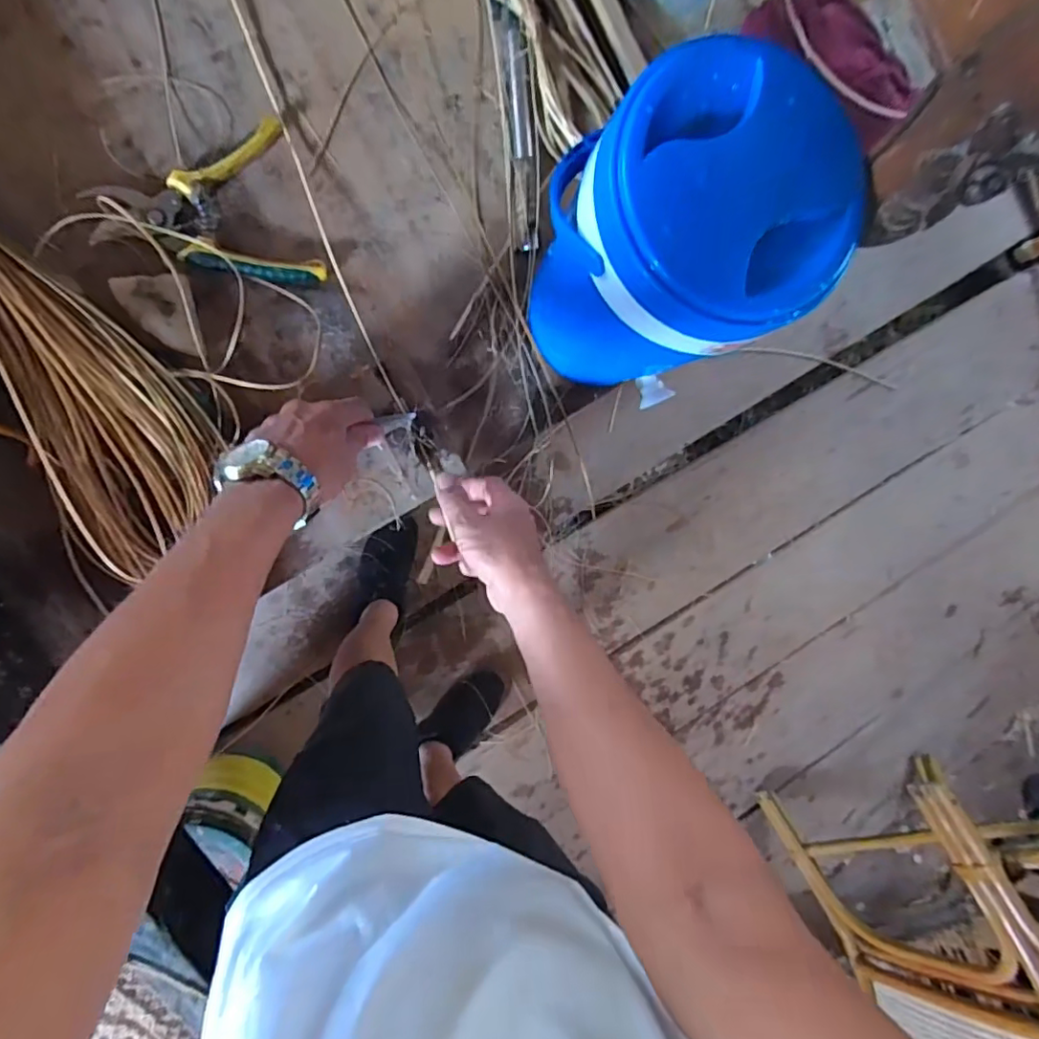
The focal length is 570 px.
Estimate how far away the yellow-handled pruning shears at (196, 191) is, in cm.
49.9
